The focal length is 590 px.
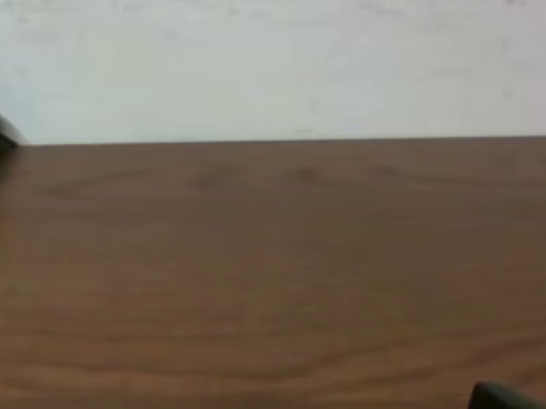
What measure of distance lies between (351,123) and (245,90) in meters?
0.11

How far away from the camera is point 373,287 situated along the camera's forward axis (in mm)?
408

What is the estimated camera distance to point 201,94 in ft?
1.89

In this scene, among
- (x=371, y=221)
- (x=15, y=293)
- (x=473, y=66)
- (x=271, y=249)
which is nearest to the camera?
(x=15, y=293)

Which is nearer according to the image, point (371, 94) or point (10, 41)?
point (10, 41)

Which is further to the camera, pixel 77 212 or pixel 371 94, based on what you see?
pixel 371 94

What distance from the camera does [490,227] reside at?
489 millimetres

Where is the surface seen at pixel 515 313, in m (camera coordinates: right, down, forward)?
(0.145, 0.068, 0.398)

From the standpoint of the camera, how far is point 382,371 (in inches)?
13.44

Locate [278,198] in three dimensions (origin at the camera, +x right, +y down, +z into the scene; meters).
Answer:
(0.003, -0.005, 0.510)

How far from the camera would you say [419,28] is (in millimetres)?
571

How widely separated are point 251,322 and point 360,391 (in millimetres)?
77

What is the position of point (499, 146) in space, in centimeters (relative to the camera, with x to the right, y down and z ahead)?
(20.9, -5.3, 62.1)

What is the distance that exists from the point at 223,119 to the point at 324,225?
17.6cm

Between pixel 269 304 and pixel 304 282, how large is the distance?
34 millimetres

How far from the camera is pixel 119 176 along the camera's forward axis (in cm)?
53.1

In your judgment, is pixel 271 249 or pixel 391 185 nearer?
pixel 271 249

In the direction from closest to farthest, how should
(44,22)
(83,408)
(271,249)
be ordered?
1. (83,408)
2. (271,249)
3. (44,22)

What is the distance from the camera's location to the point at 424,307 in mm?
395

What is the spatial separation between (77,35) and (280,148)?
22.1 centimetres

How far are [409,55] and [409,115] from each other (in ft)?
0.19

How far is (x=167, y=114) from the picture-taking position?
1.910ft

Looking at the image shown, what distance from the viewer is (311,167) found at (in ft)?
1.84
